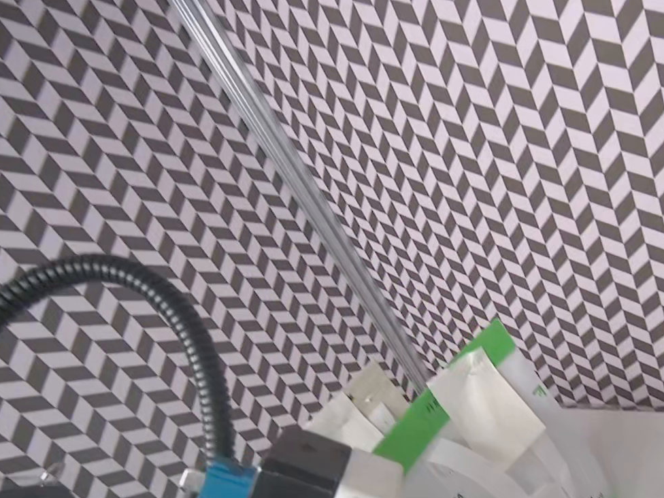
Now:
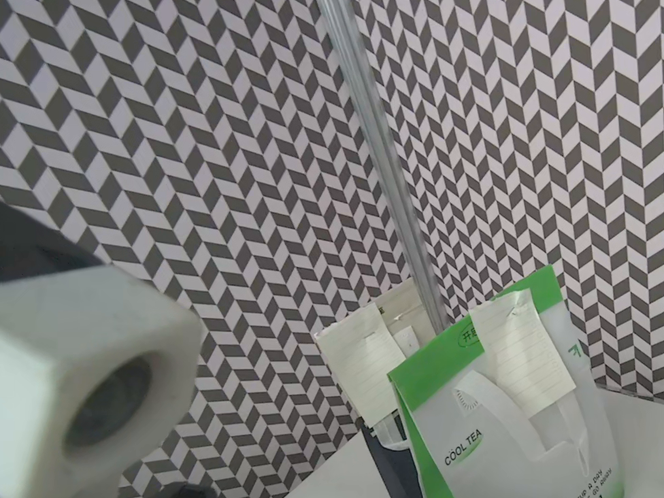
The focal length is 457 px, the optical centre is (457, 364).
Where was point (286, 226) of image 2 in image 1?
[254, 330]
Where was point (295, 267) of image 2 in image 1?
[271, 365]
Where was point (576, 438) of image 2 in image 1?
[558, 475]
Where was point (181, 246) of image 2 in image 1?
[159, 377]
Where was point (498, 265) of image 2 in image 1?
[461, 315]
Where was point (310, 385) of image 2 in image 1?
hidden
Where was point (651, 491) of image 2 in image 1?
out of view
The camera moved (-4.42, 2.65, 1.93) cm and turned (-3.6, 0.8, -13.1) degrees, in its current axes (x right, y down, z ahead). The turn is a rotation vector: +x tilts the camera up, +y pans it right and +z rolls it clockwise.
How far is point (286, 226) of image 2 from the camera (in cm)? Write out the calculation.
Same point in image 1: (254, 330)
Lens distortion: small, but non-square pixels can throw off triangulation
Depth by eye ≈ 66.0 cm
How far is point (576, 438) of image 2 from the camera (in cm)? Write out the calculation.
Same point in image 1: (558, 475)
Lens distortion: small, but non-square pixels can throw off triangulation
Depth by eye ≈ 44.5 cm
